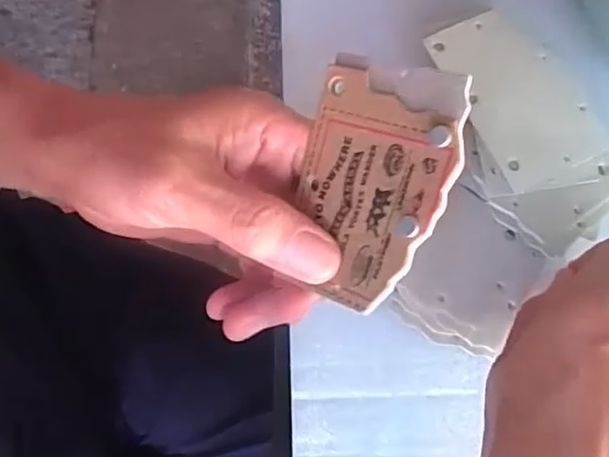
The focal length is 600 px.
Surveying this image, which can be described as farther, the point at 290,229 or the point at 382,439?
the point at 382,439

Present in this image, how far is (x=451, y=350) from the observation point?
10.49 inches

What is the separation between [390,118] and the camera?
0.201 m

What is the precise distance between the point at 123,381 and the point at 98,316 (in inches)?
1.98

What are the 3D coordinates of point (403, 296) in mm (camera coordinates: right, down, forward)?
(44, 30, 263)

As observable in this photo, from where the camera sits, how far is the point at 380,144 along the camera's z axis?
20.3 cm

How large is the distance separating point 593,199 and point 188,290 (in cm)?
25.1

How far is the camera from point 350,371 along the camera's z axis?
264mm

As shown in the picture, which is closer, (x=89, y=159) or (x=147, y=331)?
(x=89, y=159)

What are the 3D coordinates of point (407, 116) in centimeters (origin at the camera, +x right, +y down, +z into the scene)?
(3.4, -3.7, 19.7)

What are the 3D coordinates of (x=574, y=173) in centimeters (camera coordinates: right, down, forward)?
(12.1, -2.5, 26.9)

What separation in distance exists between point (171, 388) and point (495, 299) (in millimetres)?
237

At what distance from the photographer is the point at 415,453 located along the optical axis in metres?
0.257

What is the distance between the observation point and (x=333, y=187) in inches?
8.38

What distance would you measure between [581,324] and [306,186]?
105 mm

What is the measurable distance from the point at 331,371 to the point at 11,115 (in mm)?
169

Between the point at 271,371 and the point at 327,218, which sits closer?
the point at 327,218

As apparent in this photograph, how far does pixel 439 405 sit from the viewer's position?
262 mm

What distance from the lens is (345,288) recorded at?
205mm

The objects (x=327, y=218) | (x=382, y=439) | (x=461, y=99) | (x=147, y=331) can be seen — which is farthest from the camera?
(x=147, y=331)

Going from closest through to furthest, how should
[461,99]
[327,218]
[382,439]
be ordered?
[461,99], [327,218], [382,439]

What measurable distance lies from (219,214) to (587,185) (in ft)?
0.563

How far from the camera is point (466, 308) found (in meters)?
0.263
